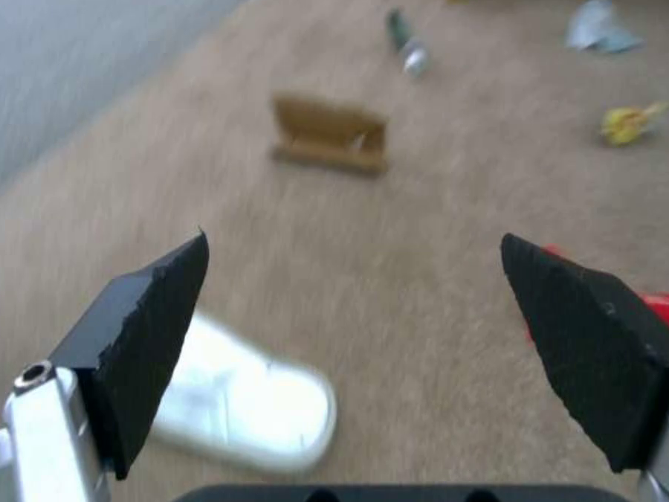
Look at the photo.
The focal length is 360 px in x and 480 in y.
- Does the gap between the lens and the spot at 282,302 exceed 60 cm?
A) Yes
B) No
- B
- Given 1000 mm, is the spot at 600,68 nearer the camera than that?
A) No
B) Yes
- B
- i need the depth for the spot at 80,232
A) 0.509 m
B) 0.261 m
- A
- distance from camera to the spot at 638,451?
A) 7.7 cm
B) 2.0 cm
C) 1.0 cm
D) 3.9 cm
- A
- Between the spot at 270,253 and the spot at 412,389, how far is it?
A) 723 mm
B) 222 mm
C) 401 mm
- B
